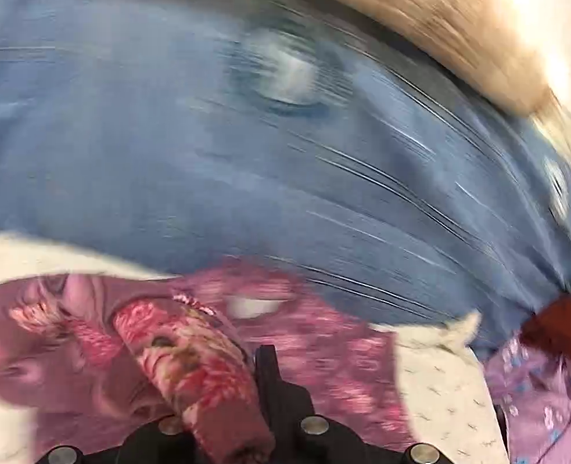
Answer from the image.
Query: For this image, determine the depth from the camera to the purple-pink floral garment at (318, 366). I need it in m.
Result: 0.406 m
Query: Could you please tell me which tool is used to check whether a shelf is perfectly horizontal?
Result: A spirit level
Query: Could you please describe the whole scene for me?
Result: A dark gripper at the bottom of the photo is at a bunched piece of floral fabric. Other garments or cloths are spread around it, including a large denim-like one and several patterned ones, over a pale cloth with small marks. The picture is rather blurry, especially towards the top.
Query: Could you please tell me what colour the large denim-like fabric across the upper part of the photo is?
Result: Blue
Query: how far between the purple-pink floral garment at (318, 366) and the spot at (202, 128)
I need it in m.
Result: 0.306 m
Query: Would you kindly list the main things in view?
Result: Denim-like fabric, floral fabrics, a pale patterned cloth, black gripper parts
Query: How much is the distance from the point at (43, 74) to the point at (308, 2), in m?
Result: 0.297 m
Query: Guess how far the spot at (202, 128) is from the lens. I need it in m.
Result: 0.376 m
